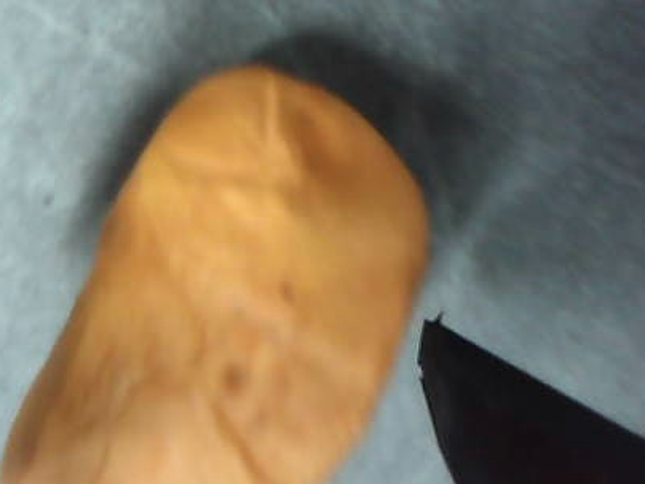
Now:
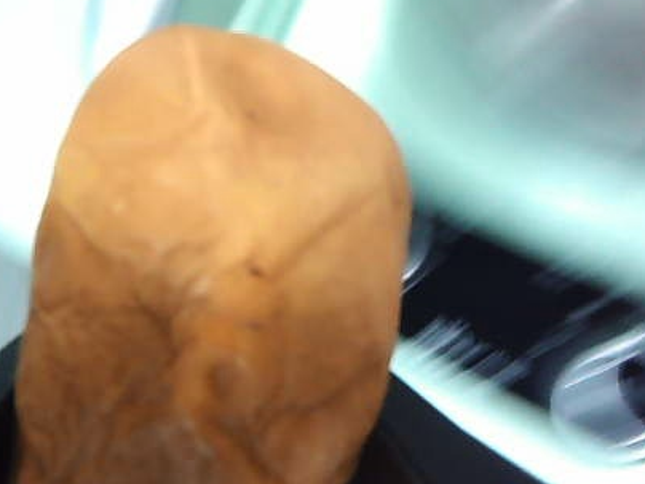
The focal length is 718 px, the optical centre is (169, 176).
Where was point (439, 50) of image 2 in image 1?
out of view
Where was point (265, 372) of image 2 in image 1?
moved
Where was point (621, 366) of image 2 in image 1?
out of view
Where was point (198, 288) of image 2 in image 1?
moved
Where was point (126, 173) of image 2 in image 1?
moved
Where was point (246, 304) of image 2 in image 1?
moved
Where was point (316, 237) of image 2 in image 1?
moved
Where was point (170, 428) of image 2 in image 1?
moved
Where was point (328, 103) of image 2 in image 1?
moved
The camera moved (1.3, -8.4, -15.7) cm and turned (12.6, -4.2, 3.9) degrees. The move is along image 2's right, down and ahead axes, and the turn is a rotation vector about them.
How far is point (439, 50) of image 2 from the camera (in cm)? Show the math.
In image 1: out of view, so can't triangulate
Estimated depth ≈ 21.6 cm
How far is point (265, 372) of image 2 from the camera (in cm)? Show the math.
In image 1: it moved, so can't triangulate
Estimated depth ≈ 8.1 cm
